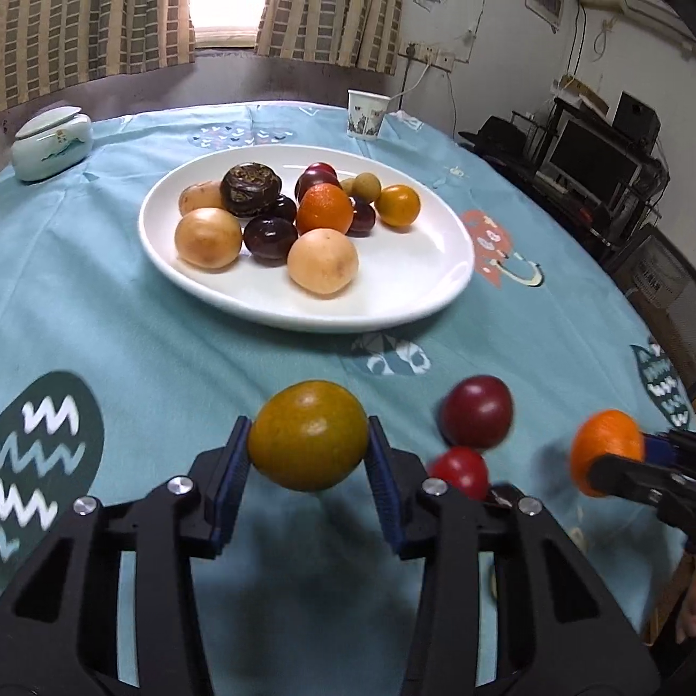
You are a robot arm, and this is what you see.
Query: If a photographer sorted just the greenish-yellow citrus and the paper cup into near and far layers, would the paper cup go in the background or the foreground?
Result: The background.
Query: With fake shallow focus locked on the nearest part of the scene, which of the greenish-yellow citrus or the paper cup would look softer?
Result: The paper cup.
Query: Cropping in from just one edge, from which edge, bottom or top, would the paper cup survive longer than the greenish-yellow citrus?
Result: Bottom.
